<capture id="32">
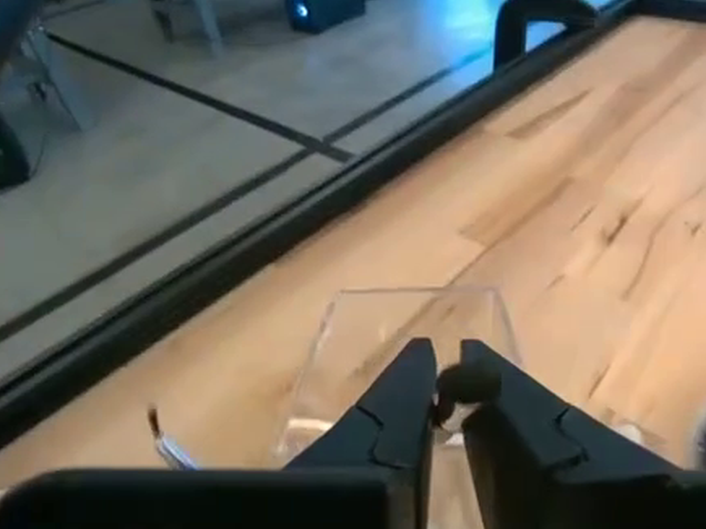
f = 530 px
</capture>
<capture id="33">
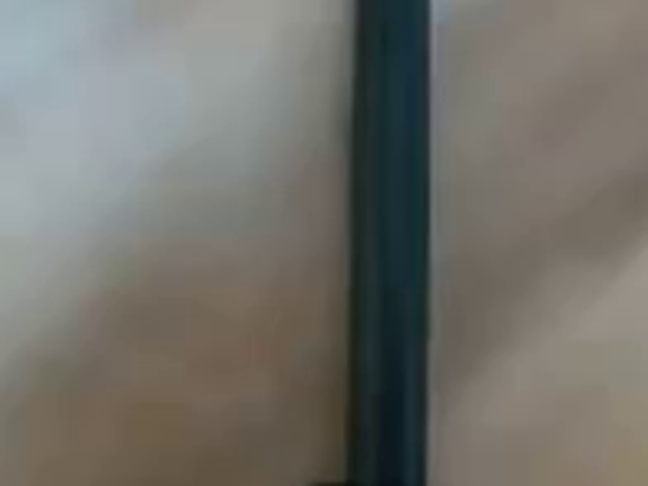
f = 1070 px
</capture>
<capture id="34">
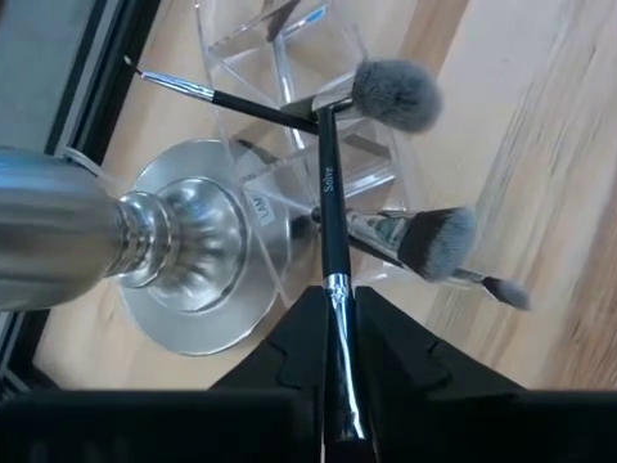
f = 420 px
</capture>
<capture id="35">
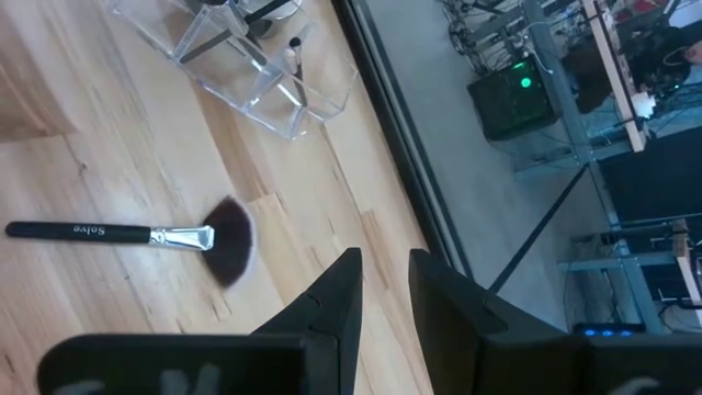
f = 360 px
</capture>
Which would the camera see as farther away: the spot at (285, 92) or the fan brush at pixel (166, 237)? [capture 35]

the spot at (285, 92)

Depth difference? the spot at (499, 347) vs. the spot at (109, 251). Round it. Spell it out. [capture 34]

three centimetres

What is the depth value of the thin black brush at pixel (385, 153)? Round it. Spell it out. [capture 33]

ten centimetres

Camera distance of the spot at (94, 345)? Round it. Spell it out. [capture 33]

ten centimetres

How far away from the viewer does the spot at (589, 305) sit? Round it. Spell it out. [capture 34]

nineteen centimetres

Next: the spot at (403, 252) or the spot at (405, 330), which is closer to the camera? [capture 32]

the spot at (405, 330)

